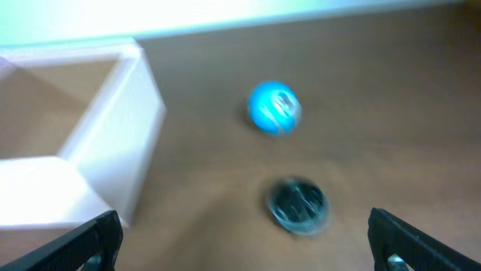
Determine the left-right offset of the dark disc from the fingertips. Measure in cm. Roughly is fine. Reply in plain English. The lateral offset of the dark disc from the gripper fingertips is 5 centimeters right.
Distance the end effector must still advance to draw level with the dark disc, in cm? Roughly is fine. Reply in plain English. In the pointing direction, the distance still to close between the jaws and the dark disc is 10 centimeters.
